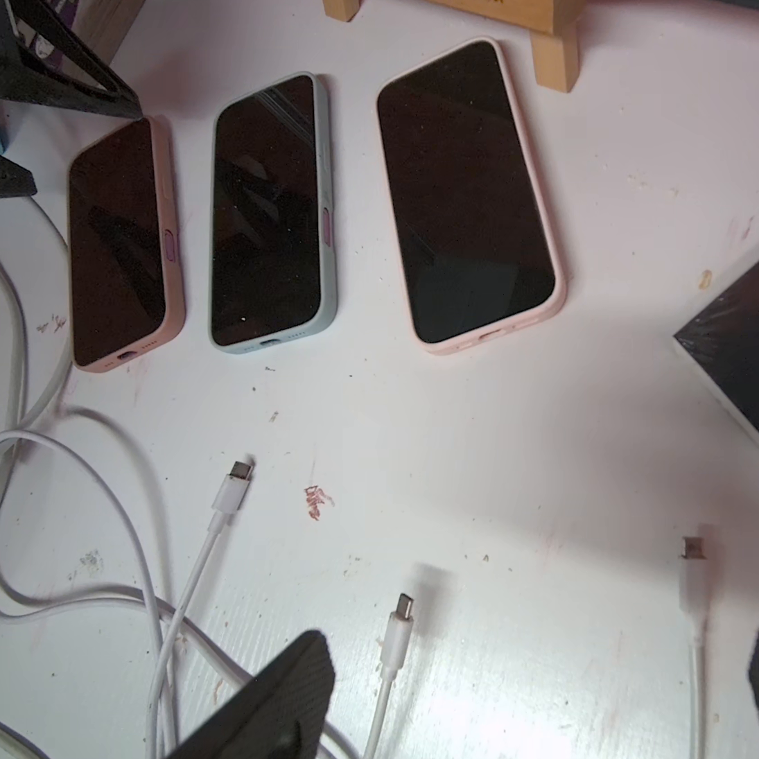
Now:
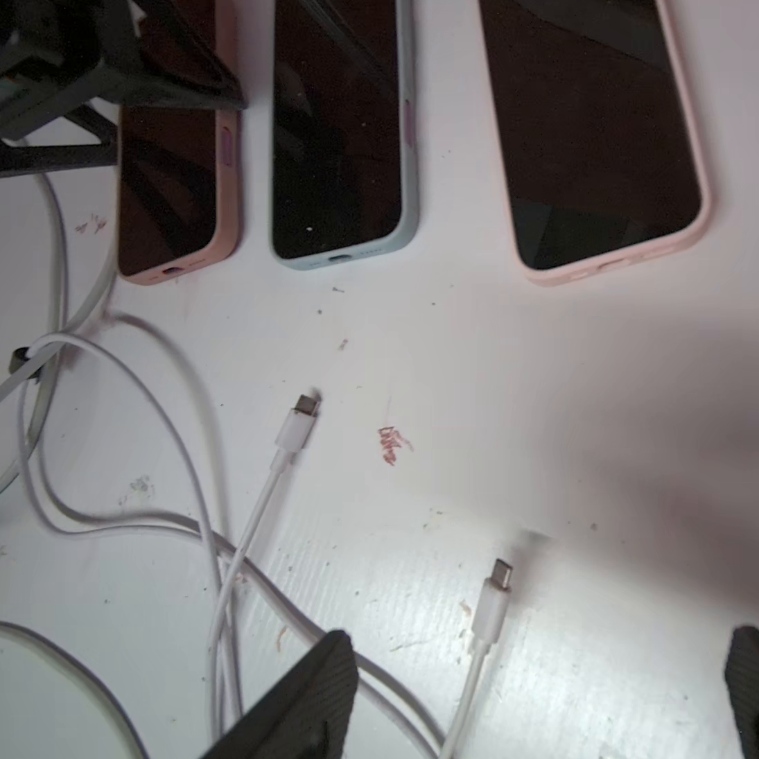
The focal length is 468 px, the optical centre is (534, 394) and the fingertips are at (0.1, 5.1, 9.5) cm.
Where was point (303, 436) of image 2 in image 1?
[238, 499]
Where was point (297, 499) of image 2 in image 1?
[232, 558]
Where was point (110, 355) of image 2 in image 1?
[62, 445]
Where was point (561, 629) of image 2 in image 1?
[462, 653]
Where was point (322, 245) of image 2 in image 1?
[254, 332]
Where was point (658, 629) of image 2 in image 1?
[541, 644]
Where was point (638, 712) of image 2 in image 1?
[528, 721]
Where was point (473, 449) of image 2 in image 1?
[385, 500]
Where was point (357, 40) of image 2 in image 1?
[285, 160]
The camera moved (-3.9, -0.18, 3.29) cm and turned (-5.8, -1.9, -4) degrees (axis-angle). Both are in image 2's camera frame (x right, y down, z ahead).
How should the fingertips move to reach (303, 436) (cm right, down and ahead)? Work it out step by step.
Same point in image 1: (238, 499)
Lens distortion: small
Without the rotation = (238, 499) rotated by (5.8, 1.9, 4) degrees = (259, 429)
Parallax in x = 259 − 303 = -44 px
Pixels from centre = 259 − 534 = -275 px
Depth = (focal length × move right − pixels from centre × move ahead) / parallax = (468 × (-3.9) − (-275) × 3.29) / (-44) = (-1825.2 − (-904.75)) / (-44) = -920.45 / (-44) = 20.9 cm
Right of the camera = (x − centre x) × depth / focal length = (303 − 534) × 20.9 / 468 = -10.3 cm
Down from the camera = (y − centre y) × depth / focal length = (436 − 394) × 20.9 / 468 = 1.9 cm
From the fingertips = (right, down, depth) − fingertips = (-10.3, 1.9, 20.9) − (0.1, 5.1, 9.5) = (-10.4, -3.2, 11.4) cm
Would closing now pinch that exact spot? no
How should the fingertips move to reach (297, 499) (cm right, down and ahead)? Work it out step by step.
Same point in image 1: (232, 558)
Lens distortion: small
Without the rotation = (232, 558) rotated by (5.8, 1.9, 4) degrees = (253, 484)
Parallax in x = 253 − 297 = -44 px
Pixels from centre = 253 − 534 = -281 px
Depth = (focal length × move right − pixels from centre × move ahead) / parallax = (468 × (-3.9) − (-281) × 3.29) / (-44) = (-1825.2 − (-924.49)) / (-44) = -900.71 / (-44) = 20.5 cm
Right of the camera ≈ -10.4 cm
Down from the camera ≈ 4.3 cm
From the fingertips = (right, down, depth) − fingertips = (-10.4, 4.3, 20.5) − (0.1, 5.1, 9.5) = (-10.5, -0.8, 11.0) cm
Would closing now pinch that exact spot? no
